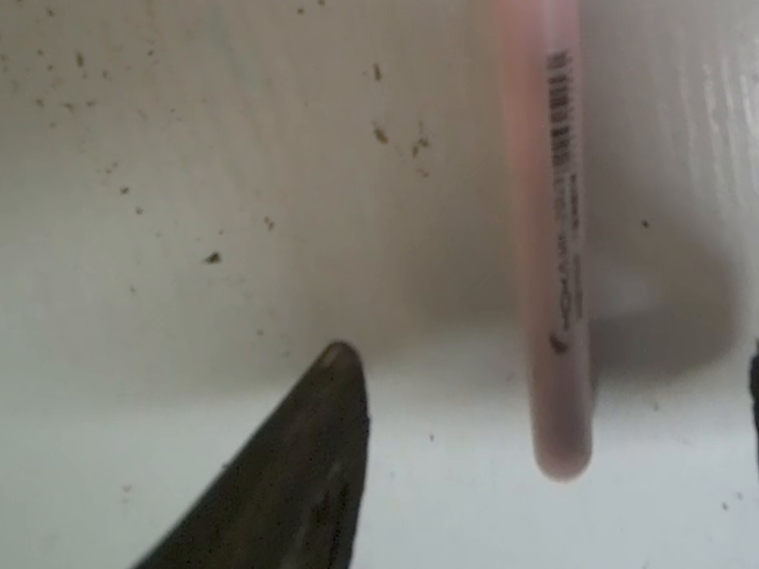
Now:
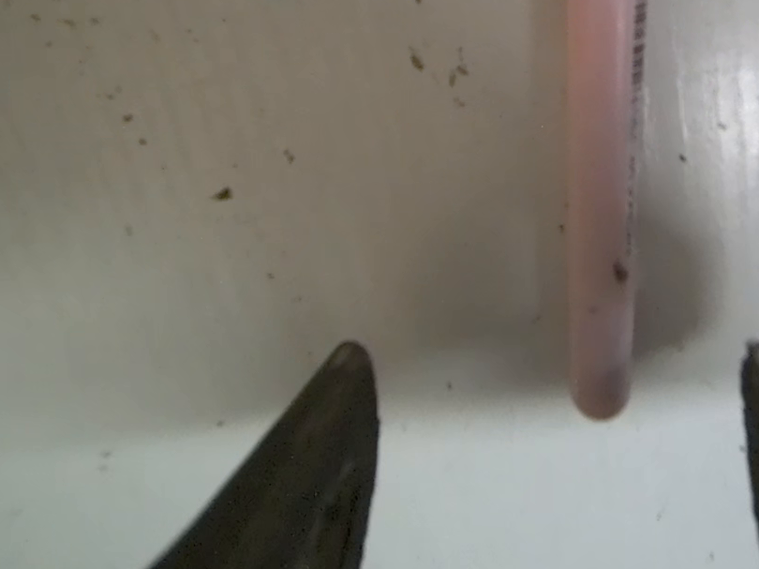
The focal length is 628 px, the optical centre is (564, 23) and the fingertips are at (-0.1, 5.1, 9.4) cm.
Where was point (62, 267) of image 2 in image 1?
[75, 309]
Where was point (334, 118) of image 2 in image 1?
[308, 188]
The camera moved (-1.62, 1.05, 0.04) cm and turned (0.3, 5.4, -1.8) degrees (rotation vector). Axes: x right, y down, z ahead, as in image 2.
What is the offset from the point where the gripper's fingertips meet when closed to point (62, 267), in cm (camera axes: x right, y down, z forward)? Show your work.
In image 1: (75, 309)
Lens distortion: small
Without the rotation = (75, 309) rotated by (-0.3, -5.4, 1.8) degrees = (-39, 320)
Shift in x = -39 − 62 = -101 px
Pixels from centre = -39 − 564 = -603 px
Depth = (focal length × move right − pixels from centre × move ahead) ÷ shift = (628 × (-1.62) − (-603) × 0.04) ÷ (-101) = (-1017.36 − (-24.12)) ÷ (-101) = -993.24 ÷ (-101) = 9.8 cm
Right of the camera ≈ -7.9 cm
Down from the camera ≈ 3.6 cm
Offset = (right, down, depth) − fingertips = (-7.9, 3.6, 9.8) − (-0.1, 5.1, 9.4) = (-7.8, -1.5, 0.4) cm
Would the fingertips close on that exact spot? no
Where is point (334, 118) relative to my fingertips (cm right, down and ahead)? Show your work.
In image 1: (308, 188)
Lens distortion: small
Without the rotation = (308, 188) rotated by (-0.3, -5.4, 1.8) degrees = (230, 190)
Shift in x = 230 − 334 = -104 px
Pixels from centre = 230 − 564 = -334 px
Depth = (focal length × move right − pixels from centre × move ahead) ÷ shift = (628 × (-1.62) − (-334) × 0.04) ÷ (-104) = (-1017.36 − (-13.36)) ÷ (-104) = -1004 ÷ (-104) = 9.7 cm
Right of the camera = (x − centre x) × depth ÷ focal length = (334 − 564) × 9.7 ÷ 628 = -3.6 cm
Down from the camera = (y − centre y) × depth ÷ focal length = (118 − 23) × 9.7 ÷ 628 = 1.5 cm
Offset = (right, down, depth) − fingertips = (-3.6, 1.5, 9.7) − (-0.1, 5.1, 9.4) = (-3.5, -3.6, 0.3) cm
Would the fingertips close on that exact spot? no
